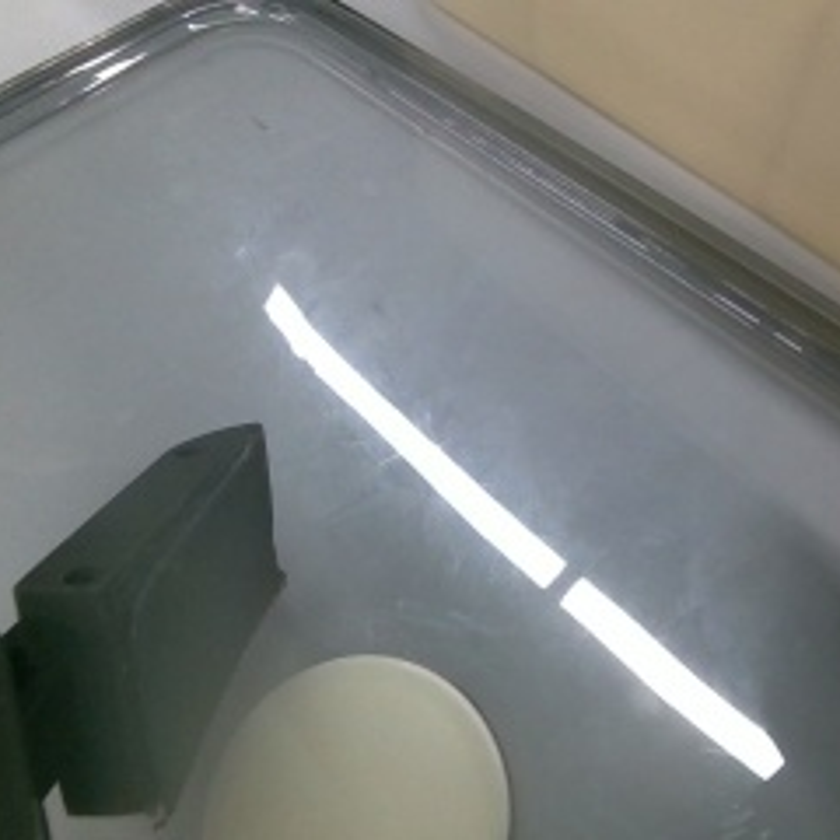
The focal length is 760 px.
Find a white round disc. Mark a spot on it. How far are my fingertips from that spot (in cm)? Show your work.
Where the fingertips would meet: pixel (559, 463), depth ≈ 11.2 cm
White round disc: pixel (362, 757), depth ≈ 9.2 cm
Forward = object depth − fingertip depth = 9.2 − 11.2 = -2.0 cm
Right of the fingertips ≈ -2.5 cm
Down from the fingertips ≈ 3.4 cm
Total distance = √(forward² + right² + down²) = √((-2.0)² + (-2.5)² + 3.4²) = 4.7 cm
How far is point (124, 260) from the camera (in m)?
0.135
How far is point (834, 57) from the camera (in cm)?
10.6
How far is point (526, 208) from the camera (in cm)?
14.1
